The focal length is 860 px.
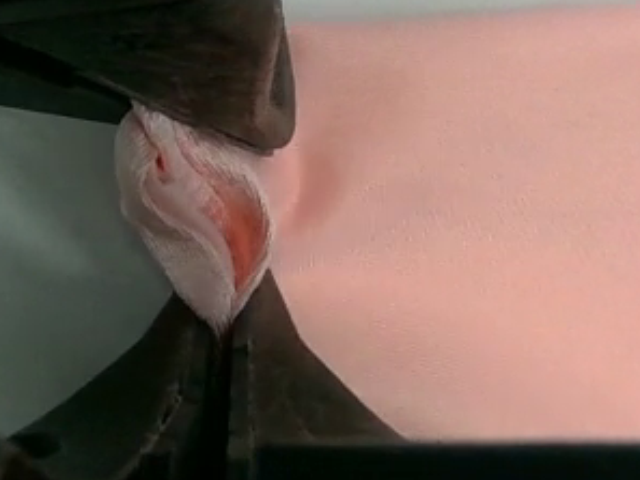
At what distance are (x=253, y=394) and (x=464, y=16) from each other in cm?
10.5

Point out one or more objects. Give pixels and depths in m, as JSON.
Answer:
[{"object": "napkin", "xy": [602, 261], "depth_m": 0.178}]

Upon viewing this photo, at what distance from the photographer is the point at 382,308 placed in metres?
0.16

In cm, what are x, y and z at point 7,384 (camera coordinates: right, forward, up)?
(-5.2, 14.1, -2.4)

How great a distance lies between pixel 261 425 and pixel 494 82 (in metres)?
0.11

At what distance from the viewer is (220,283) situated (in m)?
0.13

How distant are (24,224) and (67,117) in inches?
0.80

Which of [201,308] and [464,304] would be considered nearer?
[201,308]

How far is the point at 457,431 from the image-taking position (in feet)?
0.55

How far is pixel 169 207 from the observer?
0.431ft

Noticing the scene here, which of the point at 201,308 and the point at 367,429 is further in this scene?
the point at 201,308

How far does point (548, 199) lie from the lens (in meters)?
0.17

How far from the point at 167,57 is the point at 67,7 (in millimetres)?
19

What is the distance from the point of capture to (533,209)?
0.17 m

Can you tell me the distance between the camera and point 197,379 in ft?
0.31

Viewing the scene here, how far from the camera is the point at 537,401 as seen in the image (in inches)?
6.84

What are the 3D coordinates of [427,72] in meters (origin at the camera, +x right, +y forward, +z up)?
(0.021, 0.165, 0.033)

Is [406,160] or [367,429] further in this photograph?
[406,160]
